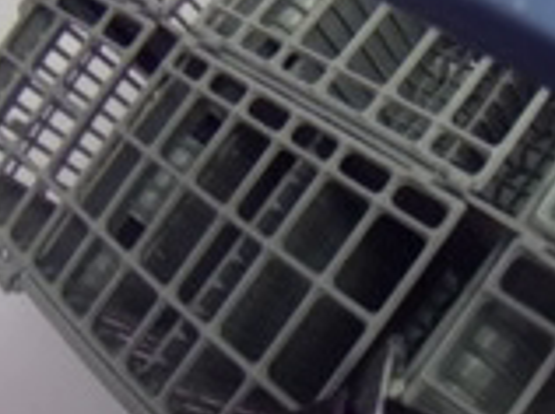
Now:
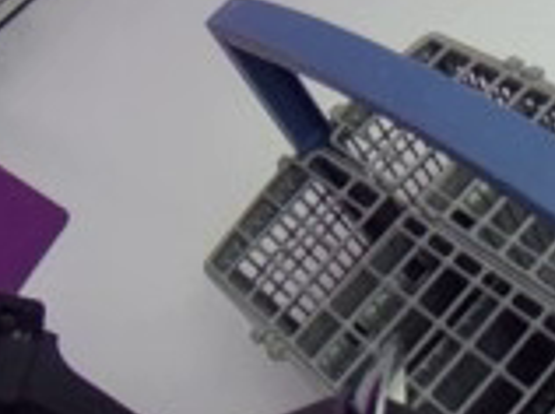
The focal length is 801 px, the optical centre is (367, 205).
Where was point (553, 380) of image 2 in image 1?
[415, 298]
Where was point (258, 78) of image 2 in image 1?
out of view
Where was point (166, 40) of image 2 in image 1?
out of view
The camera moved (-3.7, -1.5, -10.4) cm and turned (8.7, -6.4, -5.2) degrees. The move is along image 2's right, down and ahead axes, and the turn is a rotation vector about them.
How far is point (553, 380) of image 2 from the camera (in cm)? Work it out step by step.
In image 1: (415, 298)
Lens distortion: too large to triangulate
Depth ≈ 24.8 cm
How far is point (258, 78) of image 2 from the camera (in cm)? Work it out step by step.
In image 1: out of view, so can't triangulate
Depth ≈ 30.2 cm
